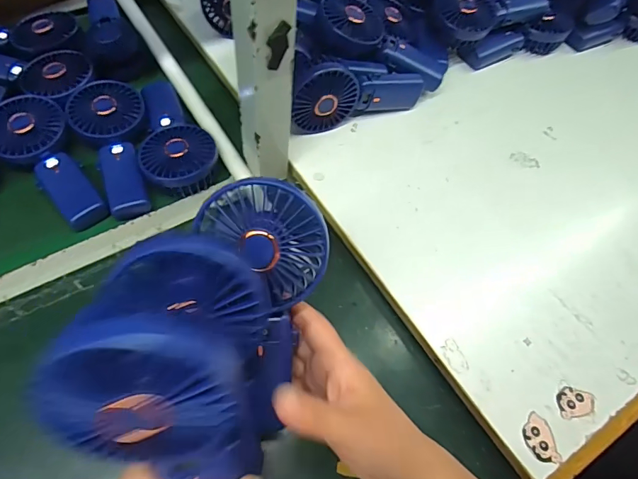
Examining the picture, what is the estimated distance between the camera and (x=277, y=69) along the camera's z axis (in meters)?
0.350

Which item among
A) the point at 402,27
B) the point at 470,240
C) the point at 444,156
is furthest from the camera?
the point at 402,27

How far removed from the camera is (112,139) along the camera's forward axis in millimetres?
480

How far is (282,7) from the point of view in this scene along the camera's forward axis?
30.7cm

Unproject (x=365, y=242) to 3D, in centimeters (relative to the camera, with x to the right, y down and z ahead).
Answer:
(5.0, 0.3, 45.0)

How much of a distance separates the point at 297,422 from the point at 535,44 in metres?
0.636

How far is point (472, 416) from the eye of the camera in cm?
38.8

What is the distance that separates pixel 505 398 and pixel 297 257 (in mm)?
258

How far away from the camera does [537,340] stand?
420 millimetres

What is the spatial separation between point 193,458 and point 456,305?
29.0 cm

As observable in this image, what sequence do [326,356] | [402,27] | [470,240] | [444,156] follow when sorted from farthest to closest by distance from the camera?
[402,27] → [444,156] → [470,240] → [326,356]

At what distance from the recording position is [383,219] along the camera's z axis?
465 millimetres

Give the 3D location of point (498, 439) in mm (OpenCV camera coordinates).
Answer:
(158, 176, 374)

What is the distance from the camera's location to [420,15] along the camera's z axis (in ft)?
1.969

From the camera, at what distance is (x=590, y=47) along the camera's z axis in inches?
25.87

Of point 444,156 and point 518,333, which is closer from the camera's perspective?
point 518,333

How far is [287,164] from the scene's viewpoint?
19.08 inches

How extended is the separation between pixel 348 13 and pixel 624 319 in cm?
45.8

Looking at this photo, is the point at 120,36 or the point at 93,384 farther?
the point at 120,36

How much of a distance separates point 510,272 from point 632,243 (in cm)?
16.7

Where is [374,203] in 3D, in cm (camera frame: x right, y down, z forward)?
(6.3, -4.2, 47.6)

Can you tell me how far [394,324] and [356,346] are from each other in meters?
0.045

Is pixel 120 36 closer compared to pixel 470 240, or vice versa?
pixel 470 240
